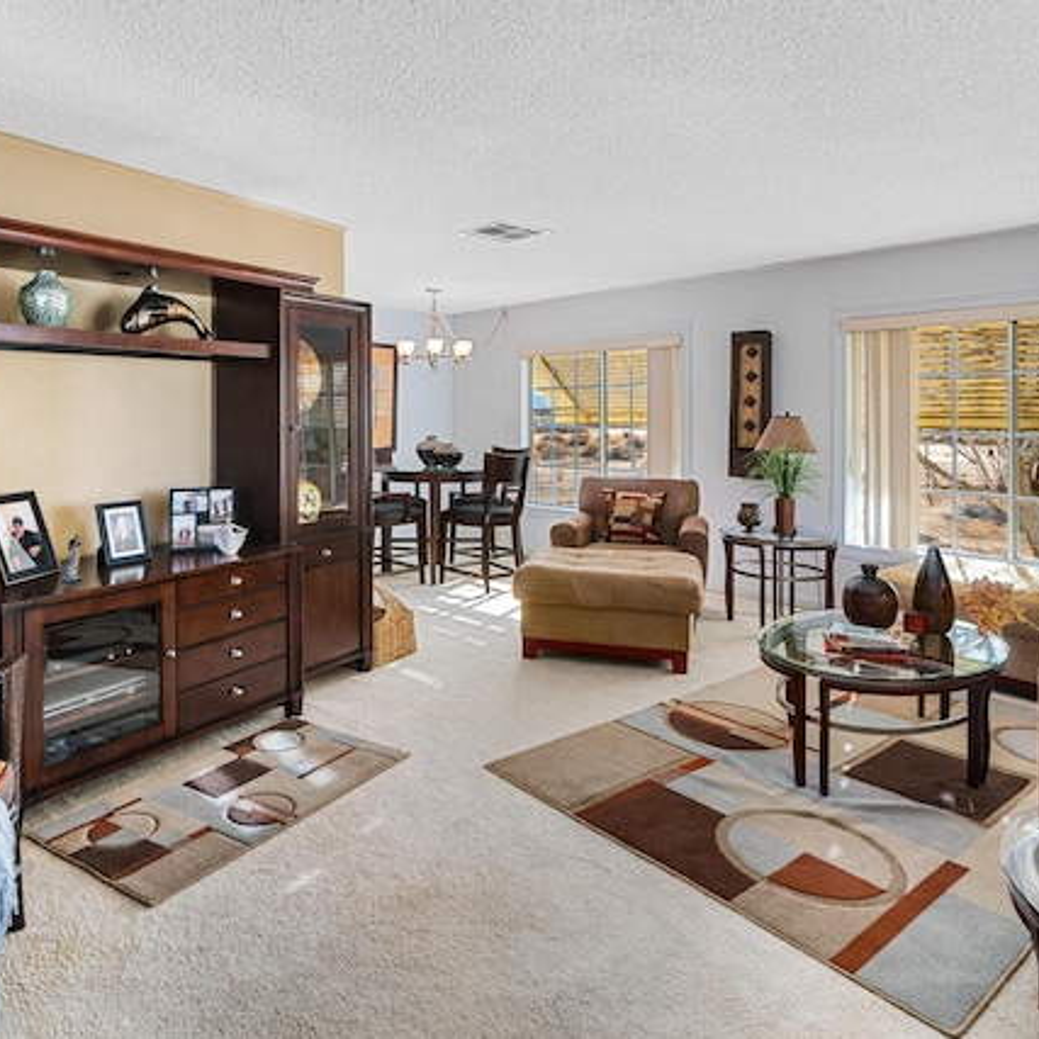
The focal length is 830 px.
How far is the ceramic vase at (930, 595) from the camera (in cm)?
309.8
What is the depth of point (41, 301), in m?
2.991
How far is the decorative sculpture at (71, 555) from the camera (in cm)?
292.8
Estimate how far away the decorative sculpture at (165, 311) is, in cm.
332.2
